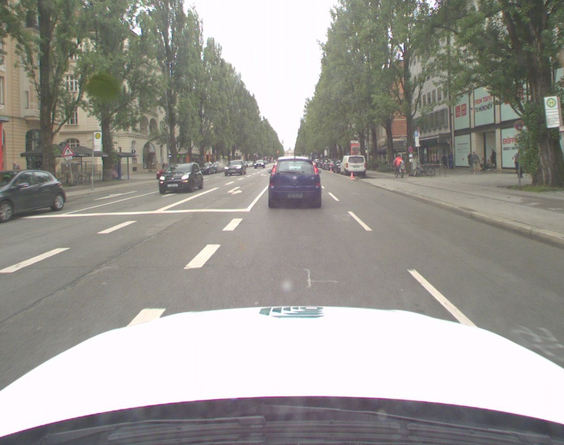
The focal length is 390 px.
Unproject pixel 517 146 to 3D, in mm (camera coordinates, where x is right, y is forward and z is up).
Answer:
(9740, 15842, 3115)

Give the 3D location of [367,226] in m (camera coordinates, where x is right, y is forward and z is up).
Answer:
(1.96, 9.09, -0.05)

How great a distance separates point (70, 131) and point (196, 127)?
71.6ft

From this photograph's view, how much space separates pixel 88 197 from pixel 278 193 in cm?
1264

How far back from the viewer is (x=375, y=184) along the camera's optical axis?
22355 millimetres

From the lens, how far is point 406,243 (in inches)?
280

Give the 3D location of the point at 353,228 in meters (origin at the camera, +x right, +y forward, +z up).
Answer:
(1.56, 8.80, -0.11)

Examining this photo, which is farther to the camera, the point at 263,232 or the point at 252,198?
the point at 252,198

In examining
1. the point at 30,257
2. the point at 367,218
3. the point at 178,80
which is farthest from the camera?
the point at 178,80

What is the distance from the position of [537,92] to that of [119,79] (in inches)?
1183

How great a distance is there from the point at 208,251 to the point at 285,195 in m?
4.80

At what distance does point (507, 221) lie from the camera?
29.2 feet

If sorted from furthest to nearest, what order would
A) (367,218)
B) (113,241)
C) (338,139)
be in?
(338,139), (367,218), (113,241)

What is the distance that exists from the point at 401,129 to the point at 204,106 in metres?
35.9

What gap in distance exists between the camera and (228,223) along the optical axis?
959cm

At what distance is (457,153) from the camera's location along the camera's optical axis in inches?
1583

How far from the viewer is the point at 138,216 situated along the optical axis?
37.1 feet

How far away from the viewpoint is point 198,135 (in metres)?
62.4

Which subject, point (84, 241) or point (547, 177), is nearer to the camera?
point (84, 241)

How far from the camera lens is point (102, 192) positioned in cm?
2147

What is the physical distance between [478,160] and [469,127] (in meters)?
8.52

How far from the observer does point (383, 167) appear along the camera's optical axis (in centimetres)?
4048

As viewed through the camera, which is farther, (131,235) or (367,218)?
(367,218)
